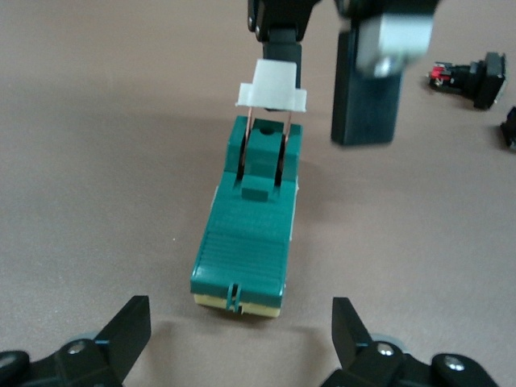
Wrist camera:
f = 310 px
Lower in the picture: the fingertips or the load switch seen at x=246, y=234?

the fingertips

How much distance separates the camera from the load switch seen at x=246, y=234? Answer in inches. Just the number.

6.2

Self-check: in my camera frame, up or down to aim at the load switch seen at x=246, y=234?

up

